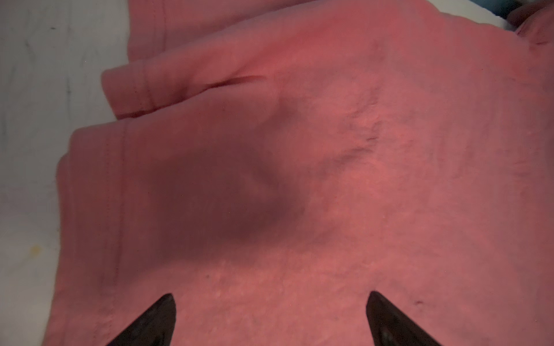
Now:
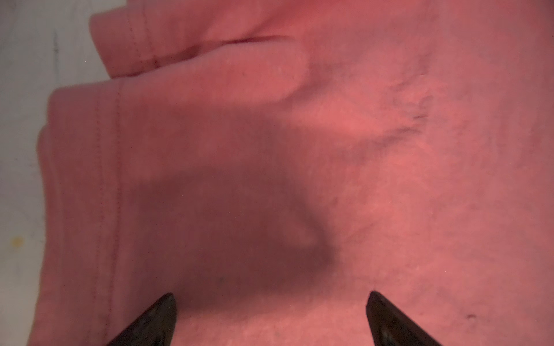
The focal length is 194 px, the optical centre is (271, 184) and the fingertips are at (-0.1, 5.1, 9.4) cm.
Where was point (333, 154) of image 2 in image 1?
[300, 171]
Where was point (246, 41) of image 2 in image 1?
[225, 84]
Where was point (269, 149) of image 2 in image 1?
[246, 169]
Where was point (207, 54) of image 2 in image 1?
[194, 97]
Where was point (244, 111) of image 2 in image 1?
[225, 139]
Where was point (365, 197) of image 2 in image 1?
[327, 206]
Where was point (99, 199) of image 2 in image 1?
[106, 213]
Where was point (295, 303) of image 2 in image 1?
[269, 295]
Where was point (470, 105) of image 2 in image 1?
[414, 128]
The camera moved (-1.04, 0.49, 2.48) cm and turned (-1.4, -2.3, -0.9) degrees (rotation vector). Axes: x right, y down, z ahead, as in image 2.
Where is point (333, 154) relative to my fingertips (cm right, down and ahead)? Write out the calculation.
In image 1: (300, 171)
Lens distortion: small
Corrected for the turn = (300, 171) rotated by (1.4, 2.3, 0.9) degrees = (308, 167)
Disparity in x = 308 - 333 = -25 px
Pixels from centre = 308 - 271 = 37 px
Depth = (focal length * move right - pixels from centre * move ahead) / disparity = (194 * (-1.04) - 37 * 2.48) / (-25) = (-201.76 - 91.76) / (-25) = -293.52 / (-25) = 11.7 cm
Right of the camera = (x - centre x) * depth / focal length = (333 - 271) * 11.7 / 194 = 3.7 cm
Down from the camera = (y - centre y) * depth / focal length = (154 - 184) * 11.7 / 194 = -1.8 cm
From the fingertips = (right, down, depth) - fingertips = (3.7, -1.8, 11.7) - (-0.1, 5.1, 9.4) = (3.8, -6.9, 2.3) cm
If I closed now, would that point be between the fingertips? no
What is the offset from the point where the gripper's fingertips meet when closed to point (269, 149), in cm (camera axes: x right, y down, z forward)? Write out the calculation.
In image 1: (246, 169)
Lens distortion: small
Corrected for the turn = (246, 169) rotated by (1.4, 2.3, 0.9) degrees = (254, 164)
Disparity in x = 254 - 269 = -15 px
Pixels from centre = 254 - 271 = -17 px
Depth = (focal length * move right - pixels from centre * move ahead) / disparity = (194 * (-1.04) - (-17) * 2.48) / (-15) = (-201.76 - (-42.16)) / (-15) = -159.6 / (-15) = 10.6 cm
Right of the camera = (x - centre x) * depth / focal length = (269 - 271) * 10.6 / 194 = -0.1 cm
Down from the camera = (y - centre y) * depth / focal length = (149 - 184) * 10.6 / 194 = -1.9 cm
From the fingertips = (right, down, depth) - fingertips = (-0.1, -1.9, 10.6) - (-0.1, 5.1, 9.4) = (0.0, -7.0, 1.2) cm
If I closed now, would that point be between the fingertips? no
